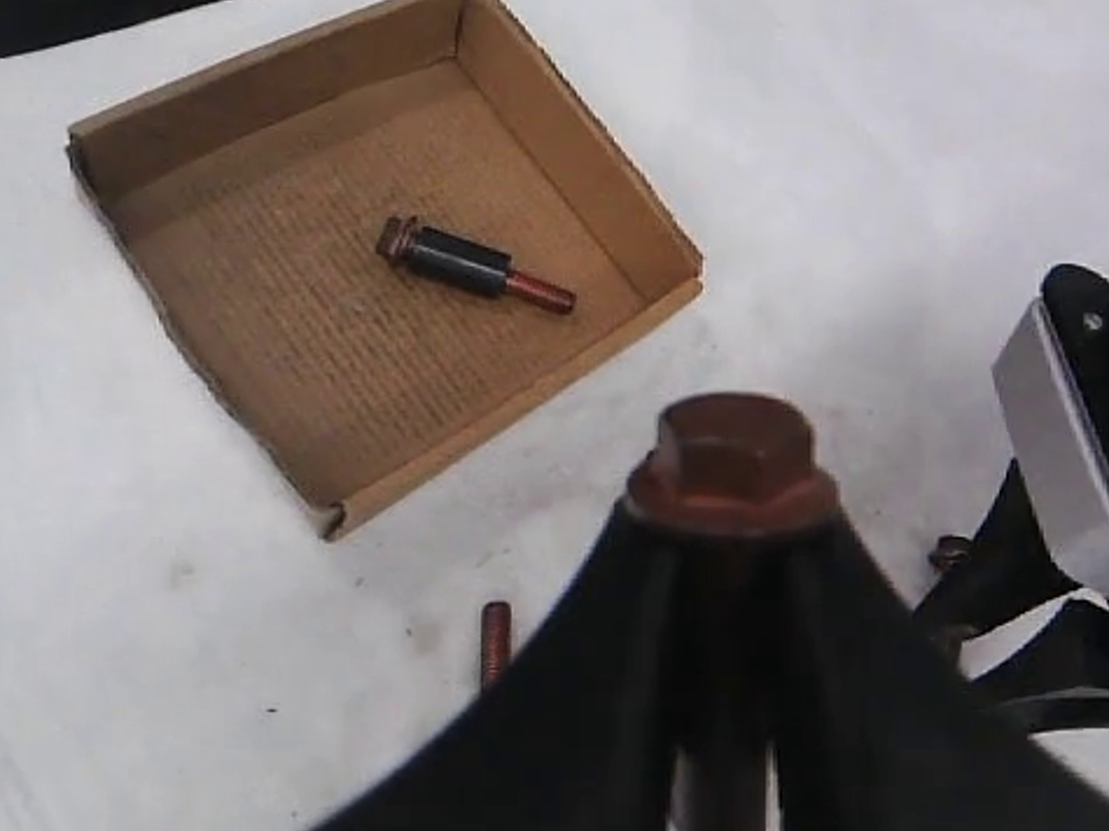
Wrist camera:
- the box width across (centimetres): 16.6
- the box vs the rusty bolt nearer: rusty bolt
- Distance (the box located at [269, 68], the rusty bolt located at [734, 472]) (centimetres): 35.2
